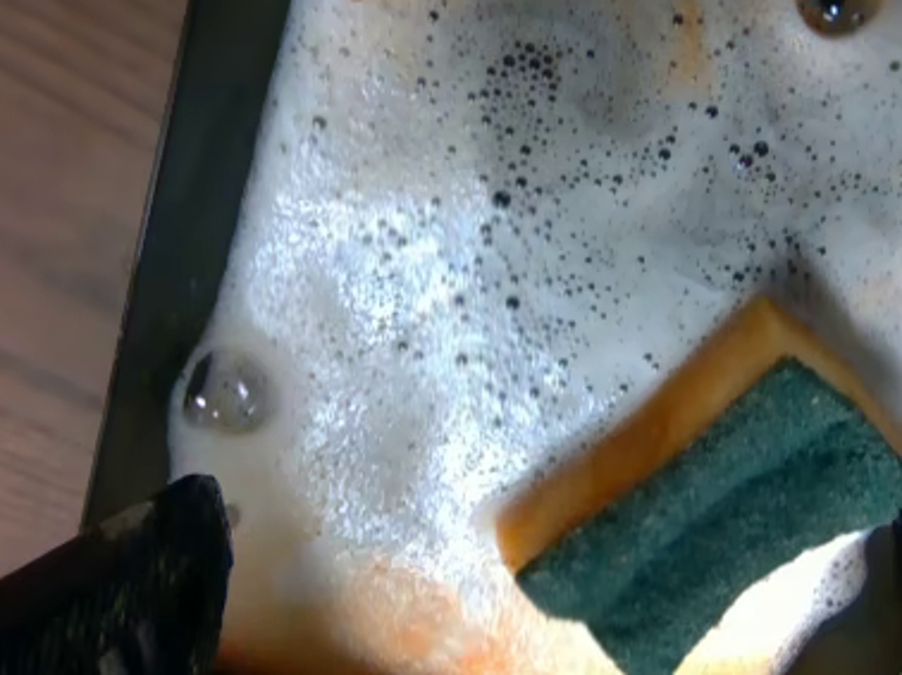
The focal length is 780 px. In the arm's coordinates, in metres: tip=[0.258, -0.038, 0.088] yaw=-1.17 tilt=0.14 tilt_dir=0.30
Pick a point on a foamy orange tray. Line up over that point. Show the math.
Foamy orange tray: pixel (509, 175)
Where the gripper would land: (556, 266)
Error right in the picture ≈ -0.010 m
Error up in the picture ≈ 0.023 m
Picture right, in the arm's axes = (cos(yaw), sin(yaw)) = (cos(-1.17), sin(-1.17)) = (0.390, -0.921)
Picture up, in the arm's axes = (-sin(yaw), cos(yaw)) = (0.921, 0.390)
Move = error right × picture right + error up × picture up = -0.010 × (0.390, -0.921) + 0.023 × (0.921, 0.390) = (0.017, 0.018) m
Target = tip + move = (0.258, -0.038) + (0.017, 0.018) = (0.275, -0.020) m
Distance to move = √(0.017² + 0.018²) = 0.025 m
Lined up already (within 0.02 m)? 0.025 ≥ 0.02, so no
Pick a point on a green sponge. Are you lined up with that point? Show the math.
Green sponge: pixel (733, 497)
Where the gripper would land: (556, 266)
Error right in the picture ≈ 0.040 m
Error up in the picture ≈ -0.045 m
Picture right, in the arm's axes = (cos(yaw), sin(yaw)) = (cos(-1.17), sin(-1.17)) = (0.390, -0.921)
Picture up, in the arm's axes = (-sin(yaw), cos(yaw)) = (0.921, 0.390)
Move = error right × picture right + error up × picture up = 0.040 × (0.390, -0.921) + (-0.045) × (0.921, 0.390) = (-0.026, -0.054) m
Target = tip + move = (0.258, -0.038) + (-0.026, -0.054) = (0.232, -0.092) m
Distance to move = √((-0.026)² + (-0.054)²) = 0.060 m
Lined up (within 0.02 m)? 0.060 ≥ 0.02, so no
